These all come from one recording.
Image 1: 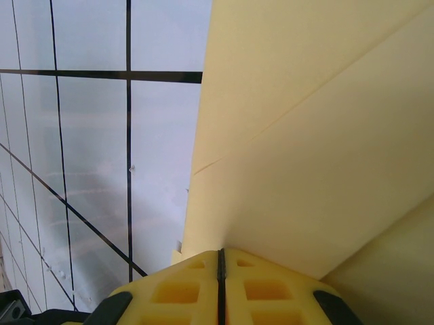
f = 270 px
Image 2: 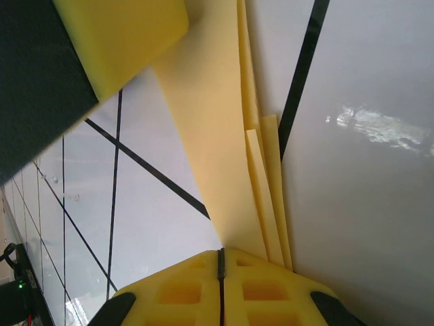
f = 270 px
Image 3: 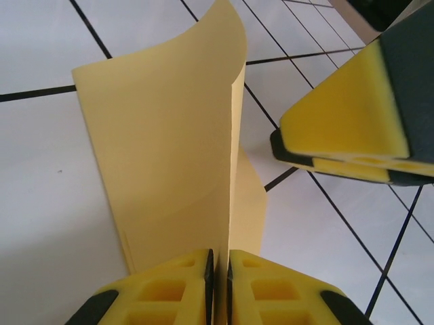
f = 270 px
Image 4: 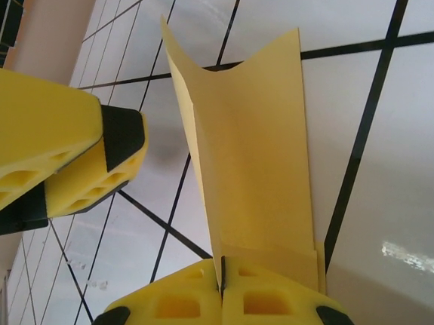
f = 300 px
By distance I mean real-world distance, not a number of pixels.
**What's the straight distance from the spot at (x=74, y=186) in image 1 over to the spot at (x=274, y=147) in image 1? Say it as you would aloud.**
Seventeen centimetres.

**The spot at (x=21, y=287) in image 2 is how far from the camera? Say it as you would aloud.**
Forty-one centimetres.

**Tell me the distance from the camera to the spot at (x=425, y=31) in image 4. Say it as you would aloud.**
Nine centimetres.

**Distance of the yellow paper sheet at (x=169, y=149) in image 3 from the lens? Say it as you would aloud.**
Fifteen centimetres.

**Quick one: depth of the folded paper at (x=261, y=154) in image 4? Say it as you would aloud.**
Thirteen centimetres.

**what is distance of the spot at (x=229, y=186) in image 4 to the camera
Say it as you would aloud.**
Fourteen centimetres.

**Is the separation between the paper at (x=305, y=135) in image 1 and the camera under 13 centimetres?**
Yes.

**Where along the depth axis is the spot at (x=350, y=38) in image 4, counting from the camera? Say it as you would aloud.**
Eleven centimetres.

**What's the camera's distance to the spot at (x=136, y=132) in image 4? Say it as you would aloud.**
Twelve centimetres.

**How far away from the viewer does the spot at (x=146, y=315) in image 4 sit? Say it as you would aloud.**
Six centimetres.

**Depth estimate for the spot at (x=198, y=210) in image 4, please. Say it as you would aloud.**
Sixteen centimetres.

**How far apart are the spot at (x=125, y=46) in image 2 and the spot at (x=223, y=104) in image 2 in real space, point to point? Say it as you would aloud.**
Three centimetres.

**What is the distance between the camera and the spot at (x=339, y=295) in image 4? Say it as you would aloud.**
Nine centimetres.

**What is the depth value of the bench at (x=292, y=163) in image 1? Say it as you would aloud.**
Seven centimetres.

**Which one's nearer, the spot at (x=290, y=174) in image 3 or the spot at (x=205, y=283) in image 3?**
The spot at (x=205, y=283) in image 3.

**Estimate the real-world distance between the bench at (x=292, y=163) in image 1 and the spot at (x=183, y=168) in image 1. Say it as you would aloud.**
Five centimetres.

